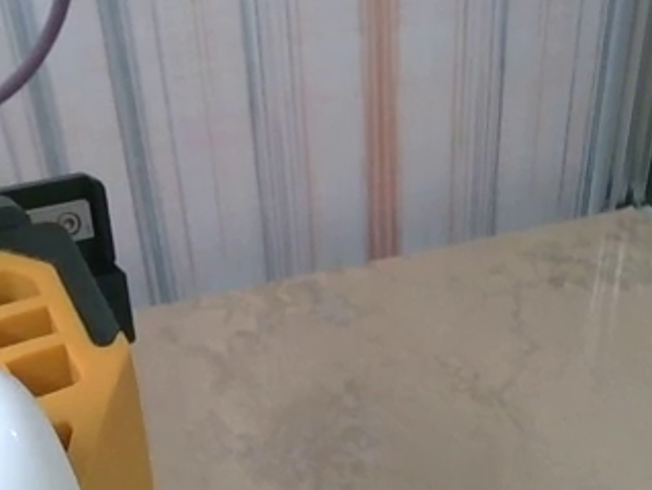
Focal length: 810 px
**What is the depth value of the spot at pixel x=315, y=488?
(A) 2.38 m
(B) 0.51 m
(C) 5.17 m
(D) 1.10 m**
B

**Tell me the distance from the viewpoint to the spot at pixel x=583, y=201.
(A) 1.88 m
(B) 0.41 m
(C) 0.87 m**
C

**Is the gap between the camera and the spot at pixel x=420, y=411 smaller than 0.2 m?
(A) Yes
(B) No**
B

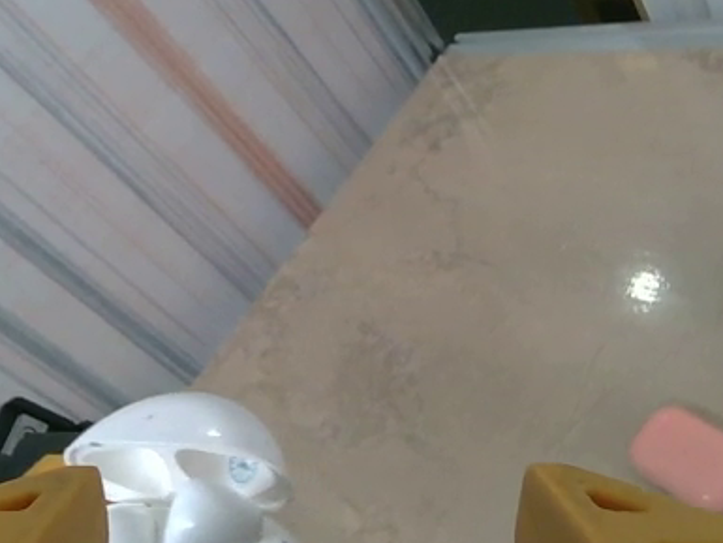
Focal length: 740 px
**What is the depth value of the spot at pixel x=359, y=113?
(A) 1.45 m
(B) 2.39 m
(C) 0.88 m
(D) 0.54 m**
C

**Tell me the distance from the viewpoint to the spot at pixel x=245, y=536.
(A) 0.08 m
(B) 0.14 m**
B

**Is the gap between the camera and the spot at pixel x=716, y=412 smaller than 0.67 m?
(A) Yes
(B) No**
A

